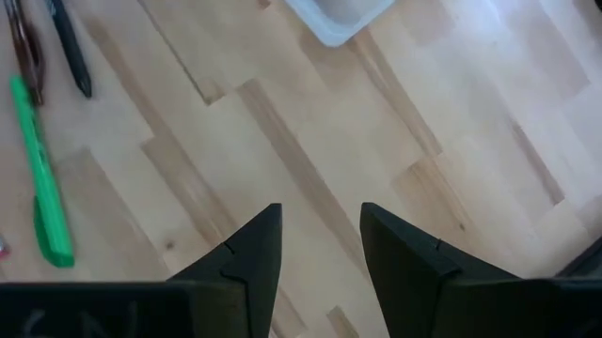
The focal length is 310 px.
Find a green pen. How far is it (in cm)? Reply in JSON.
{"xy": [53, 238], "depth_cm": 20.2}
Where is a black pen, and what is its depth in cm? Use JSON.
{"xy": [61, 20], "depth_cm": 21.6}
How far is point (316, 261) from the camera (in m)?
0.24
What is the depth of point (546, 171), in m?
0.27
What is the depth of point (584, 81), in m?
0.28
